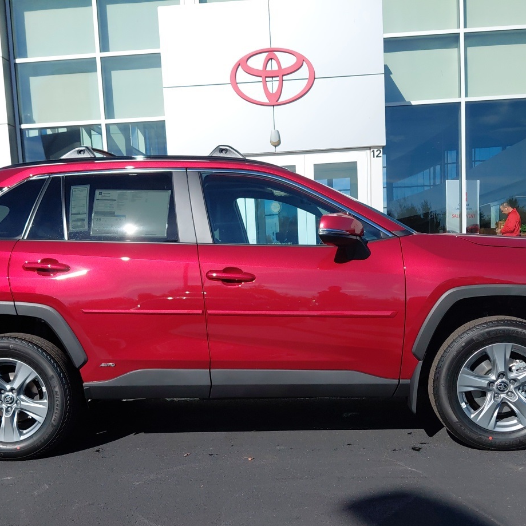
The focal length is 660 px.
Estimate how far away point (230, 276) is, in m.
3.48
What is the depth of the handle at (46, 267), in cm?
358.8
